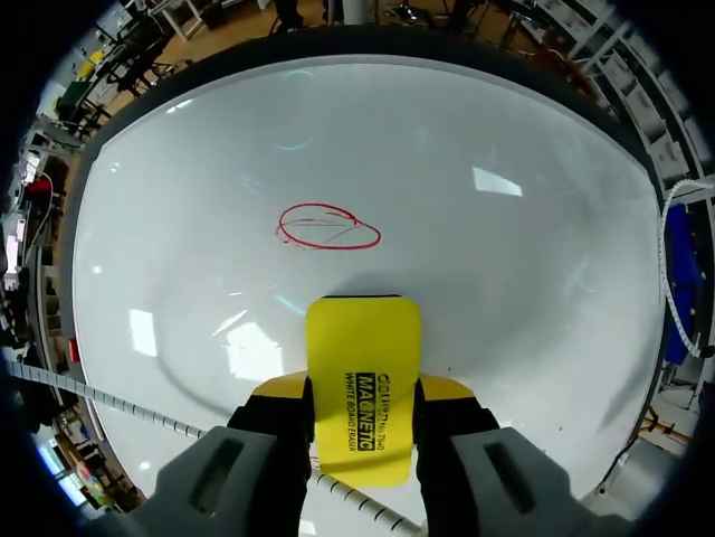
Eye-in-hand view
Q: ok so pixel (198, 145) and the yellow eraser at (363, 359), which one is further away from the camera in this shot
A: Pixel (198, 145).
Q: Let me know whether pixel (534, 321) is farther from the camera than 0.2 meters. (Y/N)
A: N.
